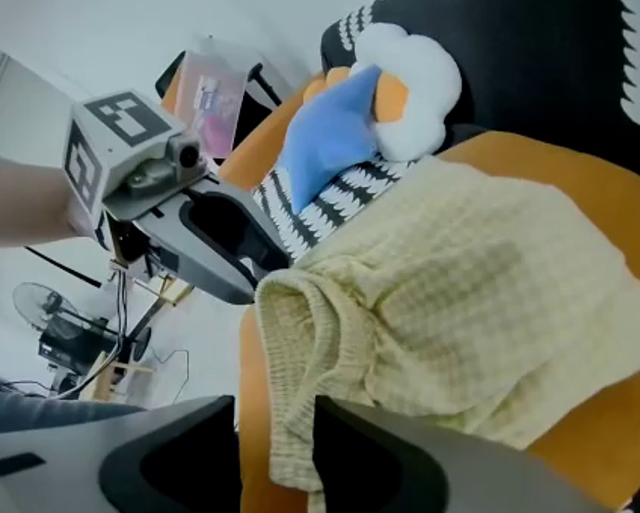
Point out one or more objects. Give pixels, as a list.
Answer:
- shorts (461, 305)

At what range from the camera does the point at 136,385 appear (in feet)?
4.620

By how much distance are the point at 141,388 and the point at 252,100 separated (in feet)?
7.695

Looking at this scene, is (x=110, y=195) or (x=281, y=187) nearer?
(x=110, y=195)

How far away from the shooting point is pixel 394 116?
17.53 inches

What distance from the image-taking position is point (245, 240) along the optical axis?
0.610 feet

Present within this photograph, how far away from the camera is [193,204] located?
15.2 cm

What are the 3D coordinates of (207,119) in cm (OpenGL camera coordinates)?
(-52.1, 69.1, -95.8)

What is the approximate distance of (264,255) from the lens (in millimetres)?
174

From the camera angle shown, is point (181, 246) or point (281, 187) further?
point (281, 187)

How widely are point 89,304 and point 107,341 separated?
1.618ft

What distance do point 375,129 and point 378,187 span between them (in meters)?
0.156

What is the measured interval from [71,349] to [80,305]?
20.99 inches

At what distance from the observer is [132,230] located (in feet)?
0.434

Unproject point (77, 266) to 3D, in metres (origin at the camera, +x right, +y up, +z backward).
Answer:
(-2.518, -0.021, -1.579)

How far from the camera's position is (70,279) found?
1574 mm

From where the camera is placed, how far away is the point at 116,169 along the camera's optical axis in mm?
102

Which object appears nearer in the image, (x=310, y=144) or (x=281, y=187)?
(x=310, y=144)
